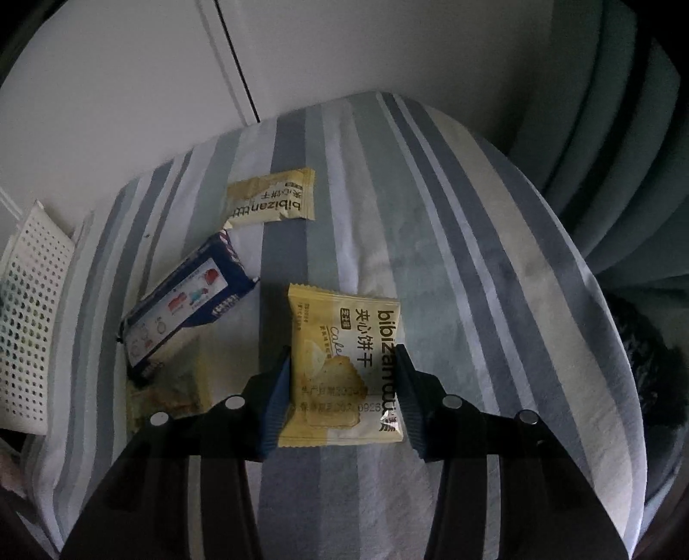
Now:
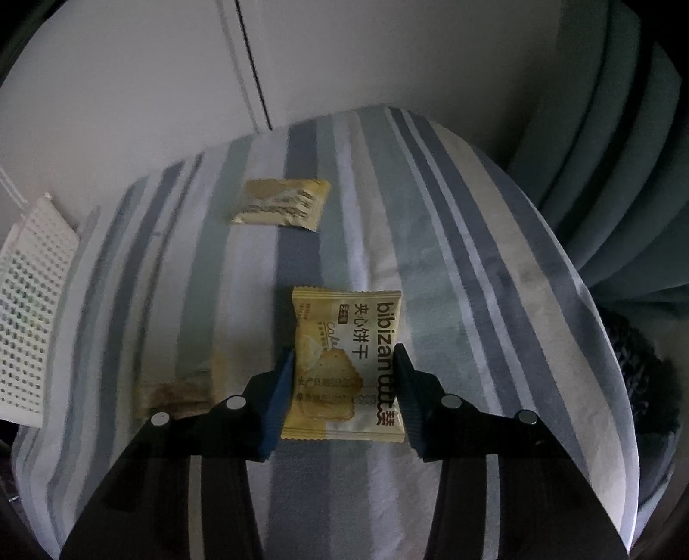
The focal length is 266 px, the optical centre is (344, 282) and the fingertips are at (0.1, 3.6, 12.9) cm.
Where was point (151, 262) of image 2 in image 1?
[142, 265]
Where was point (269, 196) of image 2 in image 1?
[256, 194]
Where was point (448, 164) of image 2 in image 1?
[444, 151]
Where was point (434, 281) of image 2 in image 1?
[430, 276]
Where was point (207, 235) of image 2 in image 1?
[195, 235]
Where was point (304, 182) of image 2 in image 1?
[291, 173]
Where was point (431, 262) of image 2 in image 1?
[426, 257]
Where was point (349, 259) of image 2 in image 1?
[337, 254]
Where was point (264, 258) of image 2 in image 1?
[251, 256]
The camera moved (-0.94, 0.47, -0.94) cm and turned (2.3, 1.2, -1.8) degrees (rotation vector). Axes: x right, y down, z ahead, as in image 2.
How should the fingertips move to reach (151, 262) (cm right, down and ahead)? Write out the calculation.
Same point in image 1: (142, 265)
Lens distortion: too large to triangulate
Depth by eye ~ 18.2 cm
Right of the camera ~ -16.4 cm
Down from the camera ~ -1.7 cm
Offset = (right, down, depth) - fingertips = (-16.4, -1.7, 18.2) - (0.1, 3.6, 12.9) = (-16.5, -5.3, 5.3) cm
Between the fingers? no
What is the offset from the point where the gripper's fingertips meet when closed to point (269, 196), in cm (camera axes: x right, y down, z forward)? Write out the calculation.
Same point in image 1: (256, 194)
Lens distortion: too large to triangulate
Depth by eye ~ 18.9 cm
Right of the camera ~ -5.7 cm
Down from the camera ~ -6.6 cm
Offset = (right, down, depth) - fingertips = (-5.7, -6.6, 18.9) - (0.1, 3.6, 12.9) = (-5.8, -10.2, 6.0) cm
Between the fingers? no
